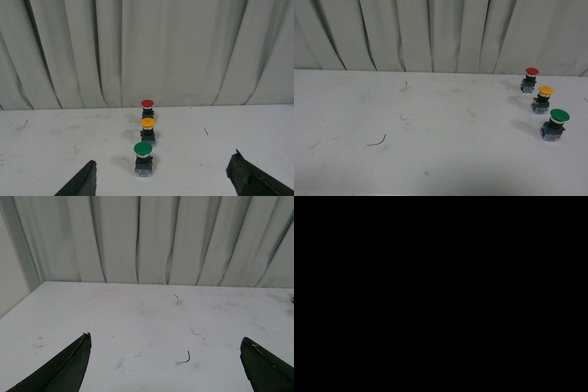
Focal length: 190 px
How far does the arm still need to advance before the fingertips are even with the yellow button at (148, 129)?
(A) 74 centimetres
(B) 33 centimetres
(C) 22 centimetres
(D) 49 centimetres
(B)
